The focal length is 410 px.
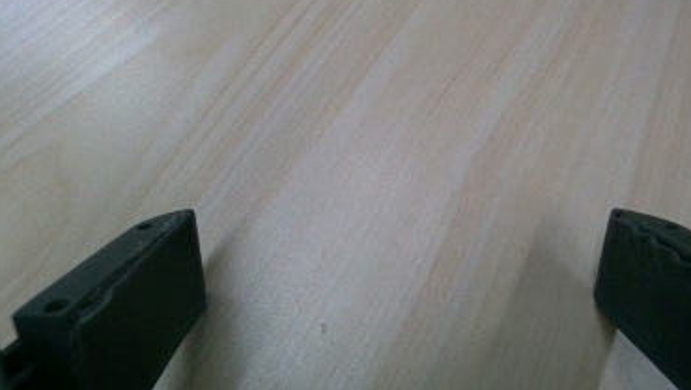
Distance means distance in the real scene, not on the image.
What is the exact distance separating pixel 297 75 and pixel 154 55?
49 mm

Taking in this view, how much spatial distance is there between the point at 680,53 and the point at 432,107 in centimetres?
8.8

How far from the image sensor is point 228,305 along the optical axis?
0.097 metres

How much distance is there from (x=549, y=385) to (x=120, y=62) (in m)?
0.153

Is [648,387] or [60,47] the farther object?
[60,47]

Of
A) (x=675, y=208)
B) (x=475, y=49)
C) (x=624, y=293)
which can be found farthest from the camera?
(x=475, y=49)

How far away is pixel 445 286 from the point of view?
97 mm

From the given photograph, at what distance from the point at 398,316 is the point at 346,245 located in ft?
0.071

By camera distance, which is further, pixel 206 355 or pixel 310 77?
pixel 310 77

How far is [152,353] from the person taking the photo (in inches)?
2.62

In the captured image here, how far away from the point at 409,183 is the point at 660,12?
0.117 meters

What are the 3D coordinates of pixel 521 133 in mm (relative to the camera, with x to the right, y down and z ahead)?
(52, -18, 117)

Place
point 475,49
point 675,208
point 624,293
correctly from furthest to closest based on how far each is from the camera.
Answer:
point 475,49, point 675,208, point 624,293

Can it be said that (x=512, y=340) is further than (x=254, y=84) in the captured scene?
No

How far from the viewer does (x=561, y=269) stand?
98mm

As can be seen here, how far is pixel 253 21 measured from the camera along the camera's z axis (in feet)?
0.466

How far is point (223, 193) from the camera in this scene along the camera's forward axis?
0.111m

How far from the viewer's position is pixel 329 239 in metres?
0.104

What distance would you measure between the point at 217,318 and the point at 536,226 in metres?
0.083

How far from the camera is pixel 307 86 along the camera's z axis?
5.03 inches

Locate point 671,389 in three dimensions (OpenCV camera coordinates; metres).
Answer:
(0.070, 0.042, 0.084)

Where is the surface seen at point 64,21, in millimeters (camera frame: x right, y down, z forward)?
(-97, -60, 143)

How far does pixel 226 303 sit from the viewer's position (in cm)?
9.7
